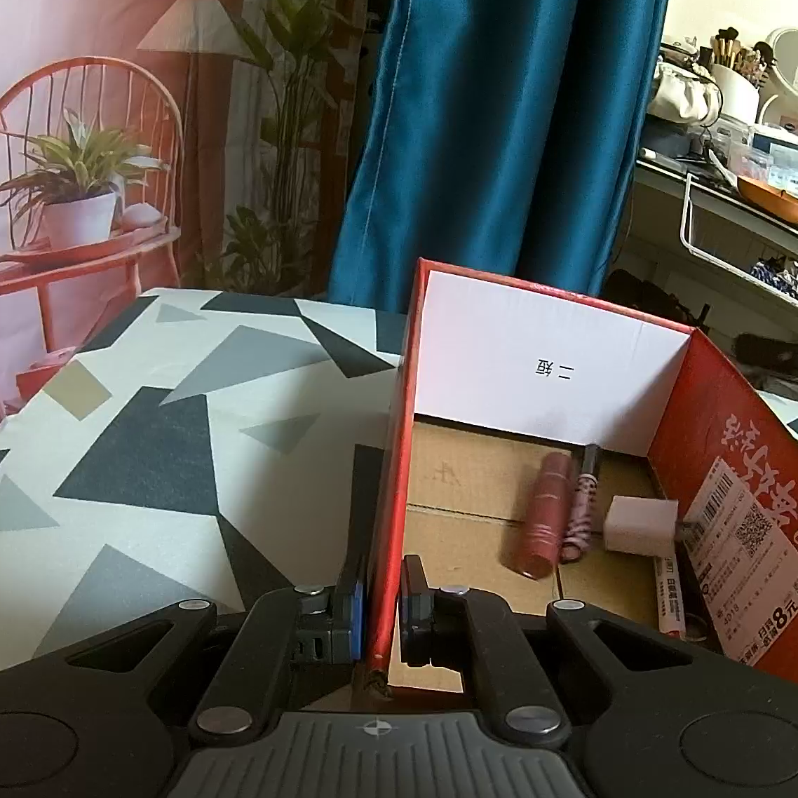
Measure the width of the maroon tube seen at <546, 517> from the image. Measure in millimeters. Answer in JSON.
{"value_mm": 28}

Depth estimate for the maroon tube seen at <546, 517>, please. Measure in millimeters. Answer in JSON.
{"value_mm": 314}

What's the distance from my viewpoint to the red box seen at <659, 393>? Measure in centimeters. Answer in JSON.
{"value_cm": 38.1}

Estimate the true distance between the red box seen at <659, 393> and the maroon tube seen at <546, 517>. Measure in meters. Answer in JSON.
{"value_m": 0.164}

